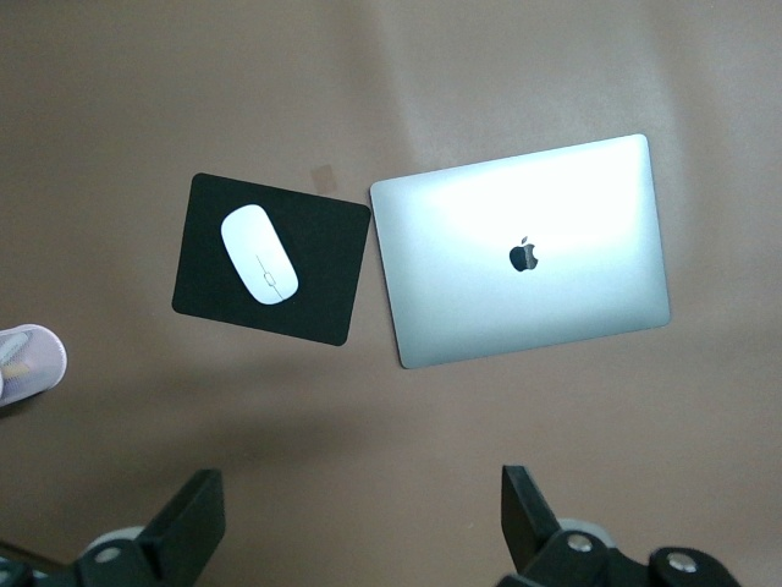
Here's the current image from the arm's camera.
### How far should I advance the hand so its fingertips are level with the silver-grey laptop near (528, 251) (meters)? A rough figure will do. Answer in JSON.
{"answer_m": 0.37}

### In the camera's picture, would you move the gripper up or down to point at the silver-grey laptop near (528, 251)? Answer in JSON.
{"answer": "up"}

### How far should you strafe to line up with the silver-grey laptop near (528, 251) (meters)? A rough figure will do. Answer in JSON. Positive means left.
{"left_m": -0.16}

